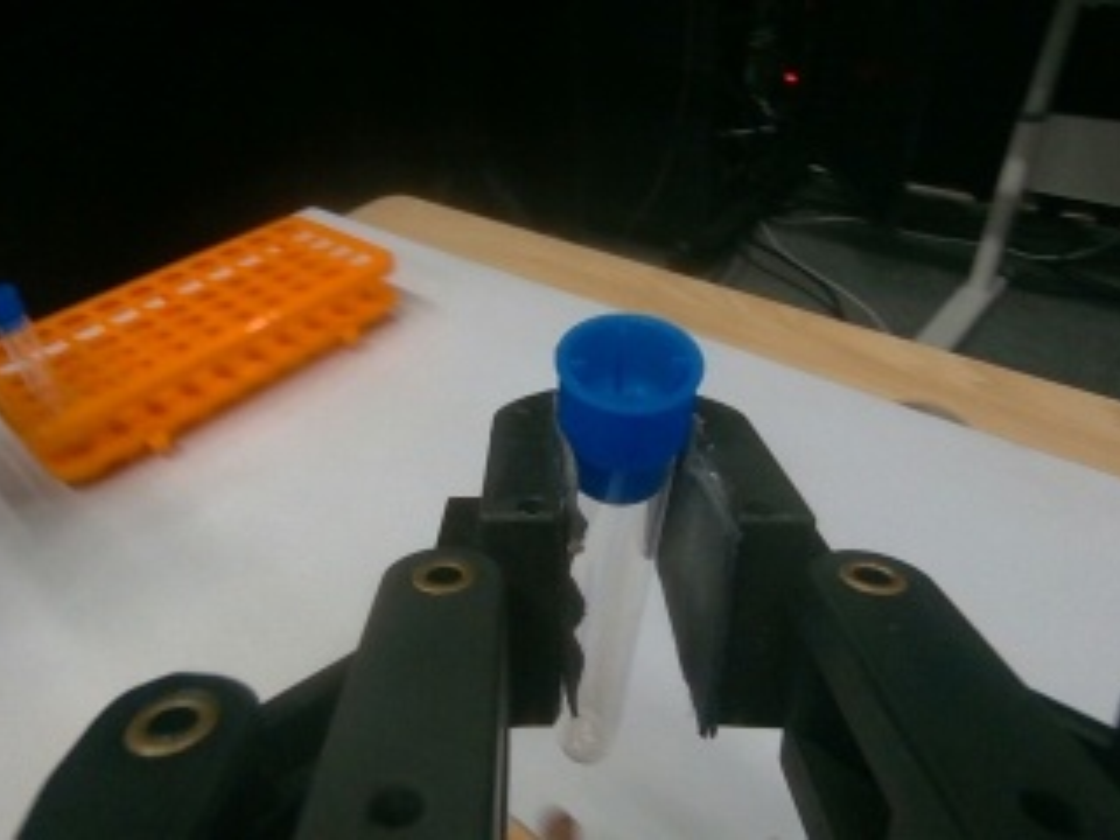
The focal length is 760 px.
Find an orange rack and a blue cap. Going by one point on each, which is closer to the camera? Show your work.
Orange rack: pixel (176, 341), depth ≈ 44.2 cm
Blue cap: pixel (1, 302), depth ≈ 35.5 cm
Compare the depths: 35.5 < 44.2
Closer to the camera: blue cap
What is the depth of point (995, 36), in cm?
158.7
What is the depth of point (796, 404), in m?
0.427
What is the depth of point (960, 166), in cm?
186.8
